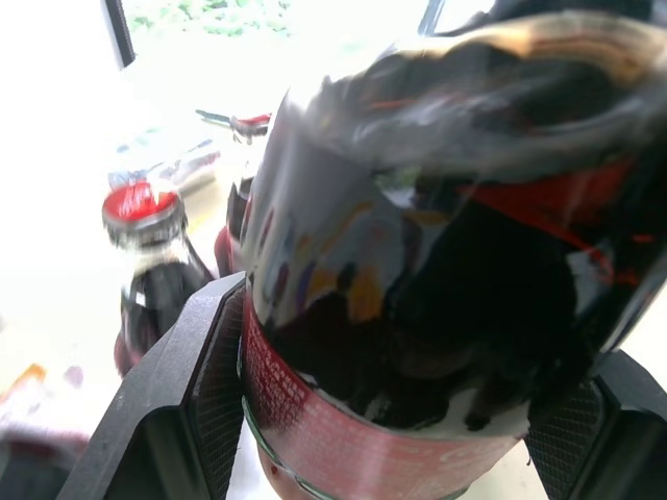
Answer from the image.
Is the camera closer to the spot at (235, 197) than to the spot at (174, 175)?
[A] Yes [B] No
-> A
Estimate, in the real 3D scene, the distance from the spot at (174, 175) to the spot at (264, 339).
[A] 24.4 cm [B] 39.4 cm [C] 63.7 cm [D] 103.0 cm
-> B
Judge whether the spot at (190, 270) lies more than 9 cm away from the camera.
[A] No [B] Yes
-> B
Distance of the spot at (569, 448) from the lens?
[A] 2.0 cm [B] 6.5 cm [C] 3.6 cm
-> B
Estimate the real-world distance between the spot at (235, 197) and the spot at (569, 448).
[A] 19.8 cm [B] 30.3 cm [C] 12.9 cm
-> A
How far is the spot at (264, 339) from where the picture was taken?
[A] 13.3 cm [B] 2.8 cm [C] 6.1 cm
-> C
